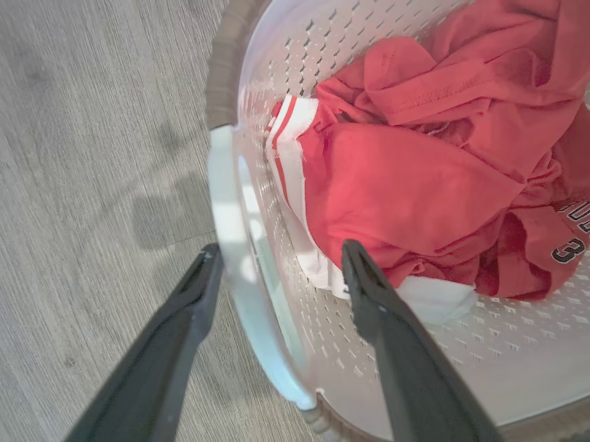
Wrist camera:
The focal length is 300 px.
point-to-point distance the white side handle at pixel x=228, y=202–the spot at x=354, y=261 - 4.8 centimeters.
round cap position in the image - No round cap in view.
